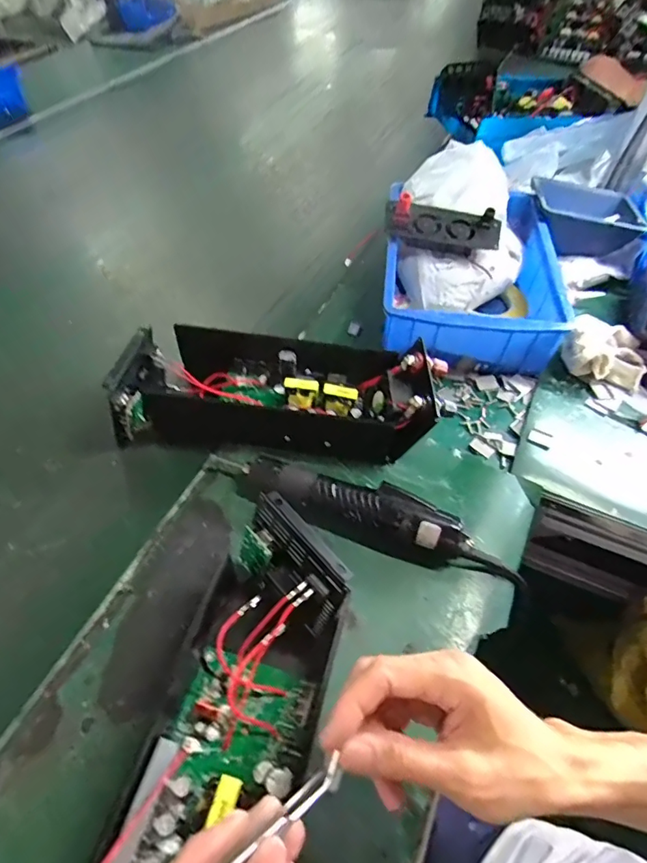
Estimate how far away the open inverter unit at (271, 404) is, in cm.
49.6
